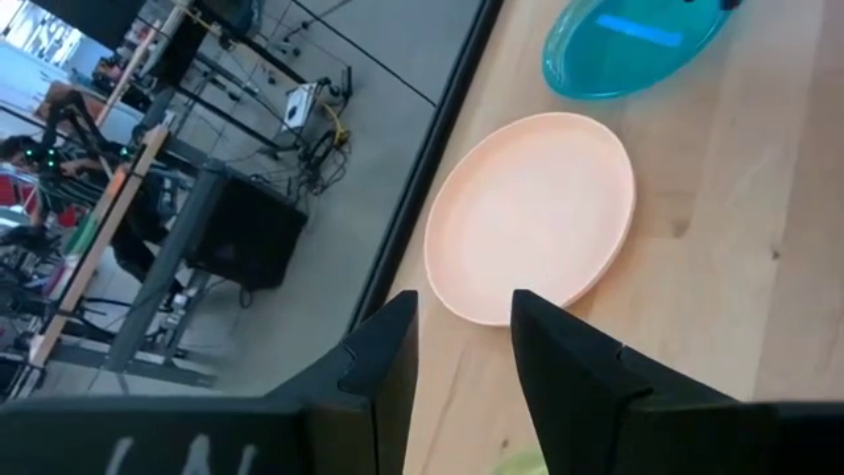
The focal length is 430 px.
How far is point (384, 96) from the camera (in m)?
2.533
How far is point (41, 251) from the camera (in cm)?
243.8
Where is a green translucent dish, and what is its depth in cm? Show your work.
Position in the image: (620, 44)
Opposite edges: (543, 49), (702, 49)
Apparent span = 702 - 543 = 159 px
Physical span ≈ 14.2 cm
Depth = focal length × physical span / apparent span = 430 × 14.2 / 159 = 38.4 cm
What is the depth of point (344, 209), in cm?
231.8
